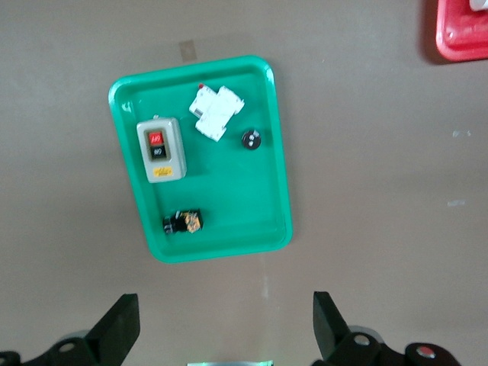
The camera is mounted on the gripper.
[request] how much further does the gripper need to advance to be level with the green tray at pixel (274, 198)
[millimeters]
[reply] 370 mm
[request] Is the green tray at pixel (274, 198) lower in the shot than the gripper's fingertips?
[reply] no
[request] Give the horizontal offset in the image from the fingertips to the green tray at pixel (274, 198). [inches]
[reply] right by 2.4 in
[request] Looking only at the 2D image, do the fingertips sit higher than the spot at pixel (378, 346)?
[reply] yes
